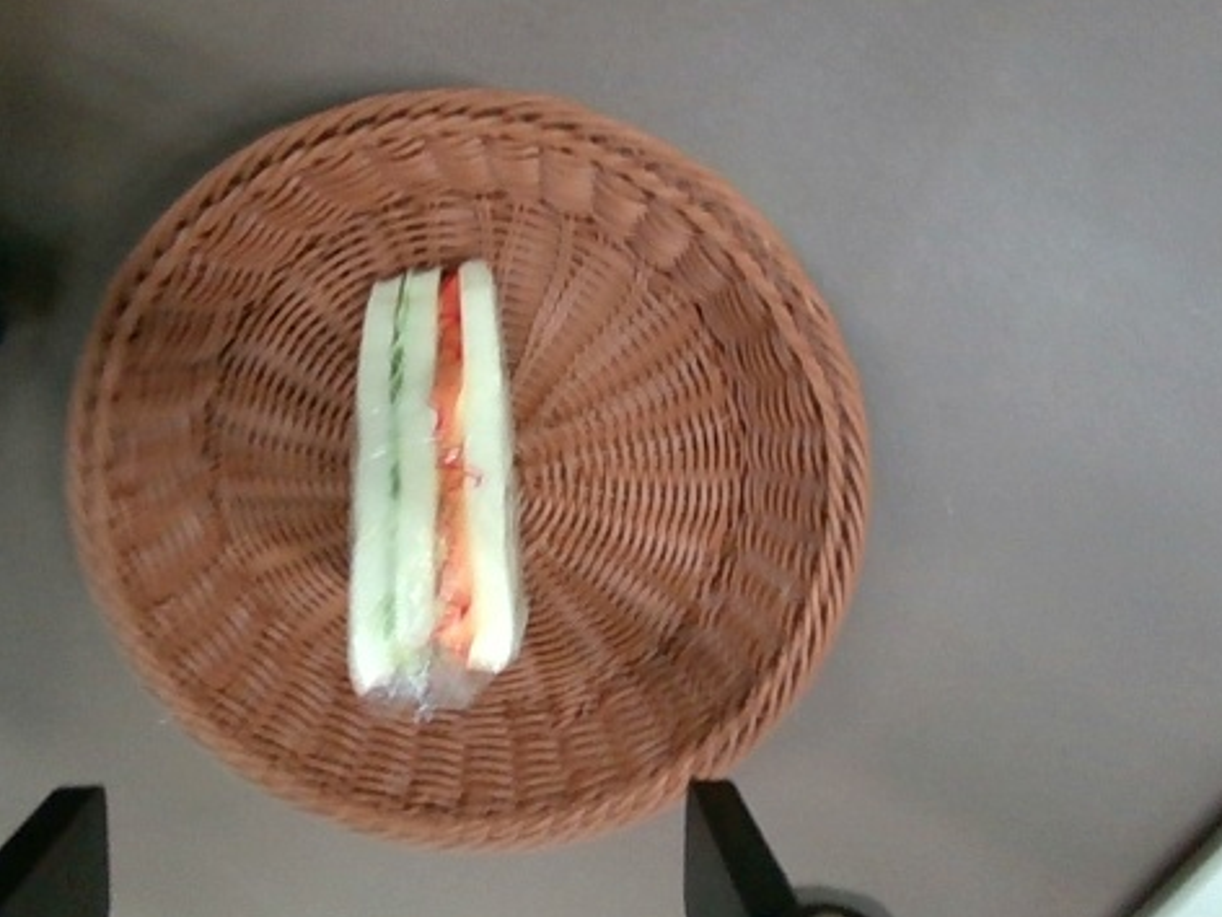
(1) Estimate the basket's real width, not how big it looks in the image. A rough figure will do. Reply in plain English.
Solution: The basket is roughly 0.29 meters across.
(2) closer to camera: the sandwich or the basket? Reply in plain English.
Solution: Checking the sandwich against the basket, the one with less depth is the sandwich.
